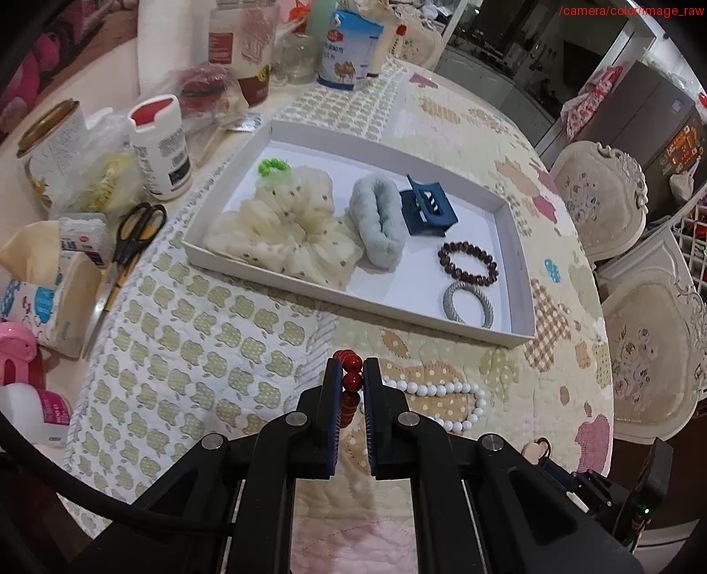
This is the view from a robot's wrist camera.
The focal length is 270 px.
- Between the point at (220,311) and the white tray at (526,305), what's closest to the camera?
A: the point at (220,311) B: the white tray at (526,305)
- A: the point at (220,311)
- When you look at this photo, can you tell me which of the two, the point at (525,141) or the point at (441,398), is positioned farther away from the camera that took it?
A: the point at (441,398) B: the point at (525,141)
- B: the point at (525,141)
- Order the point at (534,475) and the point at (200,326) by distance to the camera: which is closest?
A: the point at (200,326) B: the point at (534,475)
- B: the point at (534,475)
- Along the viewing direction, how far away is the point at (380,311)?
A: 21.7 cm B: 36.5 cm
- A: 21.7 cm
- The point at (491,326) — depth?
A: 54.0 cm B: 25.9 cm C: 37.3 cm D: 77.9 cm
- B: 25.9 cm
